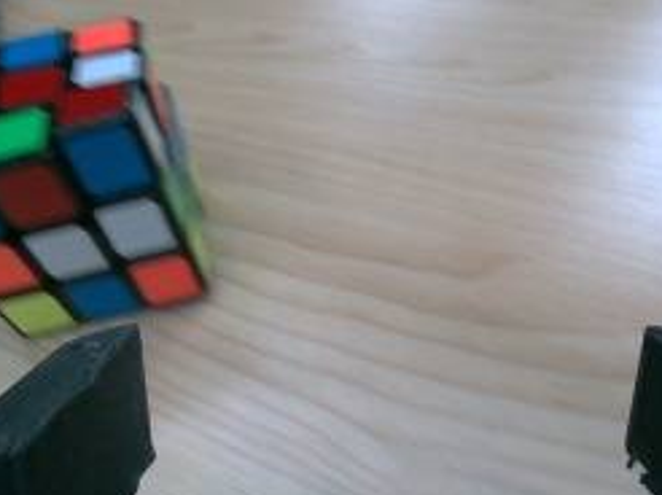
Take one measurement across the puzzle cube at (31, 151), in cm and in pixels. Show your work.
Actual size ≈ 7.5 cm
Endpoints: (7, 43), (71, 324)
Apparent size = √((71 - 7)² + (324 - 43)²) = 288 px
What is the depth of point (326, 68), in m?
0.24
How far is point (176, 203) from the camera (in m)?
0.15
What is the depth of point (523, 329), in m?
0.15
